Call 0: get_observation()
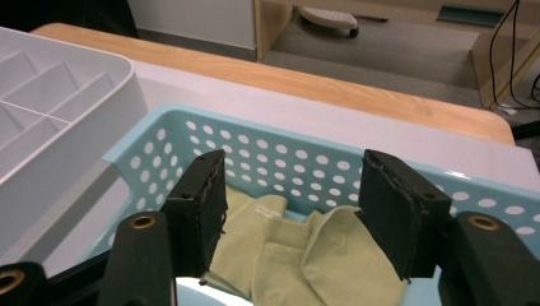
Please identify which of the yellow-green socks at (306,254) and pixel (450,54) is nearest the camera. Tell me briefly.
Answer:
Should be the yellow-green socks at (306,254).
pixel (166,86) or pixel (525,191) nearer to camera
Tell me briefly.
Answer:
I'd say pixel (525,191).
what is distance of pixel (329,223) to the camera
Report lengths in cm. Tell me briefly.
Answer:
Pixel (329,223) sits about 20.3 cm away.
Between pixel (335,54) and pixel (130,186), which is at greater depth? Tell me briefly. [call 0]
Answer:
I think pixel (335,54).
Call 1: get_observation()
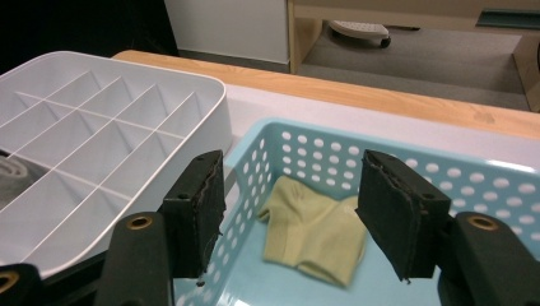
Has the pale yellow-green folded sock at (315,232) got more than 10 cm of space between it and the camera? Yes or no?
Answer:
Yes.
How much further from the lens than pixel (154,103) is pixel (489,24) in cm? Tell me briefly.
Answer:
Depth difference is 71.9 cm.
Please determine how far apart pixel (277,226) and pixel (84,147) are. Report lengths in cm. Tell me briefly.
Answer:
roughly 21.7 cm
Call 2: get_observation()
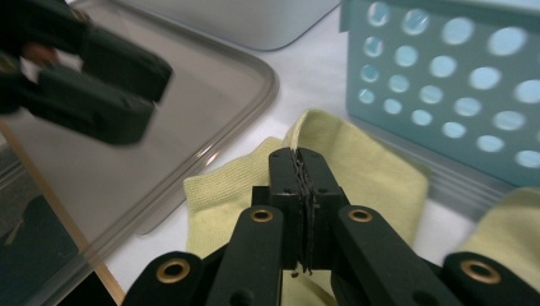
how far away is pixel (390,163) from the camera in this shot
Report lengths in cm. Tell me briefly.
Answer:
Close to 12.5 cm.
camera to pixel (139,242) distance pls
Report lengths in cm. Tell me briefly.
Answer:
It's about 14.2 cm away.
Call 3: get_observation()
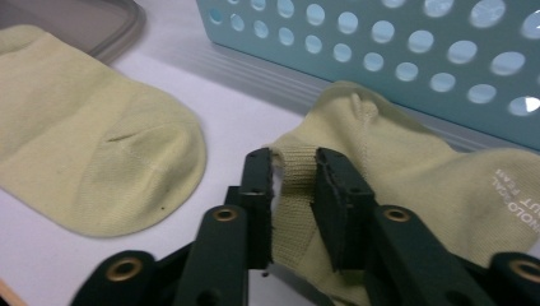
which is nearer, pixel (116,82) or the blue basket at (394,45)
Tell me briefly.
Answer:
Going with the blue basket at (394,45).
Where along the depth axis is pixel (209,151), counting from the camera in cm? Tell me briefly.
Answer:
Its depth is about 13.2 cm.
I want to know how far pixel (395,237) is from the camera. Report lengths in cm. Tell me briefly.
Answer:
Maybe 5.7 cm.
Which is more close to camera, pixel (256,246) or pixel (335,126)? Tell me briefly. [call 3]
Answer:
Looks like pixel (256,246).
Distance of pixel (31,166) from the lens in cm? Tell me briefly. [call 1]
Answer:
27.5 cm.
